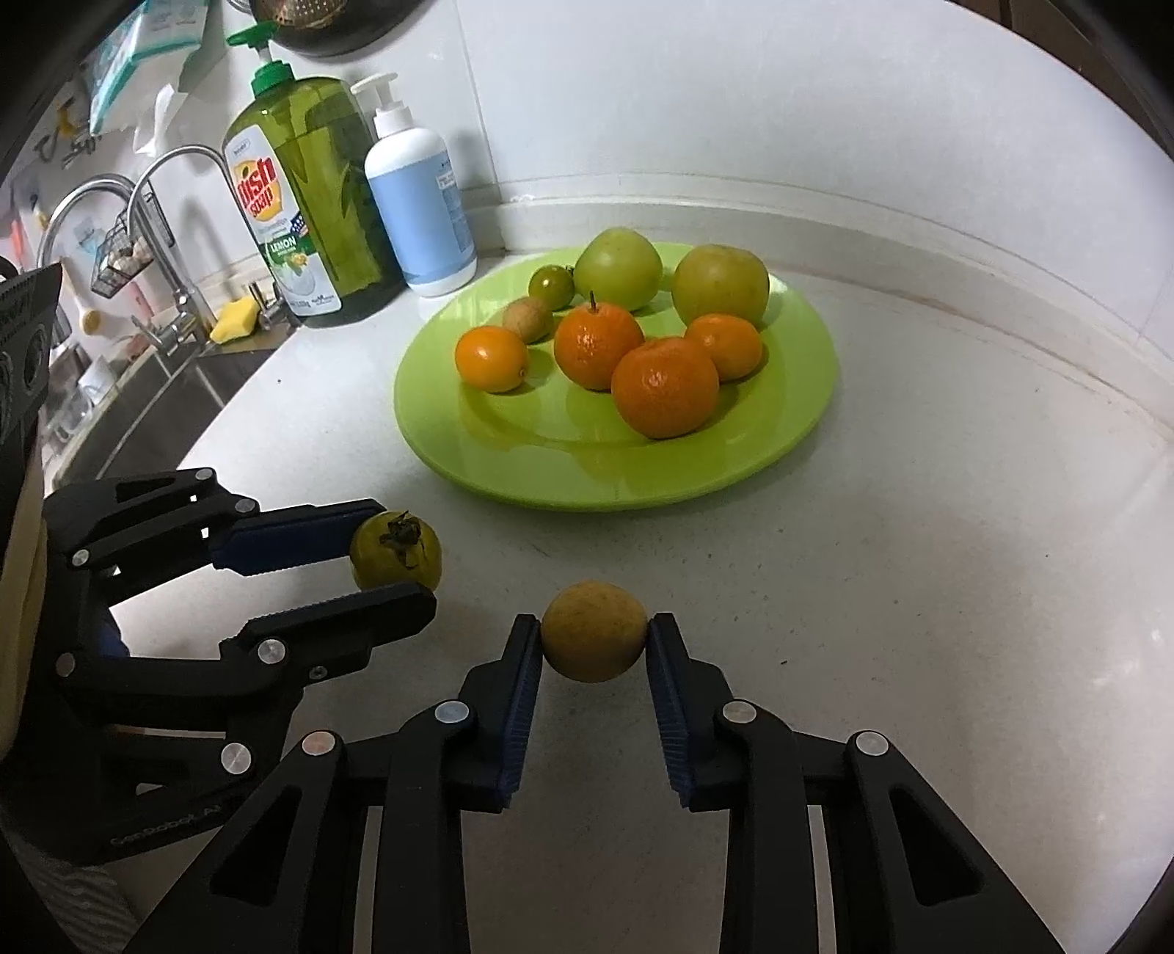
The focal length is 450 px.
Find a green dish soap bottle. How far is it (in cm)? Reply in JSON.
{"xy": [316, 197], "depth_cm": 22.1}
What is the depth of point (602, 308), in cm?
18.6
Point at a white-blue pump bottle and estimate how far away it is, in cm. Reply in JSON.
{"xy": [417, 205], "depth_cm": 24.4}
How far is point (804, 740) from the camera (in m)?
0.071
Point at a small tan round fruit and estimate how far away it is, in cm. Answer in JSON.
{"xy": [594, 630], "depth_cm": 10.9}
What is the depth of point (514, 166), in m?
0.285
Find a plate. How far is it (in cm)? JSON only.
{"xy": [807, 410], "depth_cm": 16.5}
